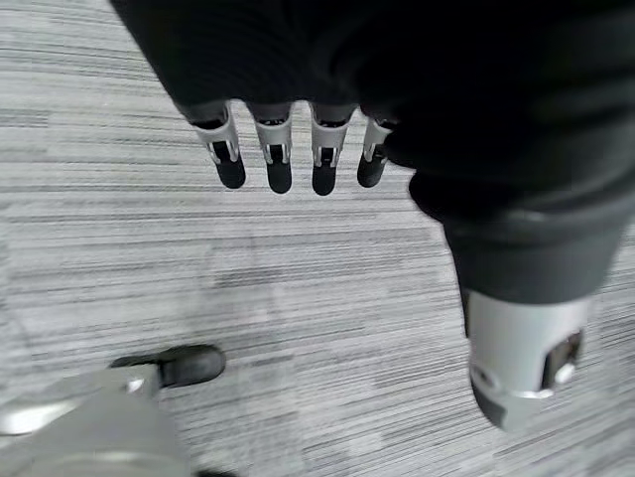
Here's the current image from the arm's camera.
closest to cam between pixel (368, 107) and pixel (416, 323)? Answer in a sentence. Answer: The nearer one is pixel (368, 107).
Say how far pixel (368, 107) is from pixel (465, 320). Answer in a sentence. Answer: My estimate is 5.5 cm.
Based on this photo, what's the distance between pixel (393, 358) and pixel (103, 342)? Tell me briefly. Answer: ~56.8 cm
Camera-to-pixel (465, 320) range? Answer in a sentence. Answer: The depth is 7.4 cm.
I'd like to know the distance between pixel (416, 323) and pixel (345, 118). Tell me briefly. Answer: 68.8 cm
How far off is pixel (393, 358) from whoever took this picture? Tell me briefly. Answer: 70.6 cm or so.
